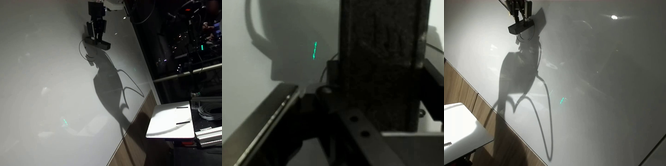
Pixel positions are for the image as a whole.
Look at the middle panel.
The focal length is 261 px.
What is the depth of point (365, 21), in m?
0.16
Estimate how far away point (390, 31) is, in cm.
15.7
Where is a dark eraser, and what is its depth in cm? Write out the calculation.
Position in the image: (386, 17)
Edges: (338, 46), (425, 49)
Apparent size = sqrt((425 - 338)^2 + (49 - 46)^2) = 87 px
Physical size: about 5.2 cm
Distance = focal length * physical size / apparent size = 261 * 5.2 / 87 = 15.6 cm
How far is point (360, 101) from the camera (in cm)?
16.0
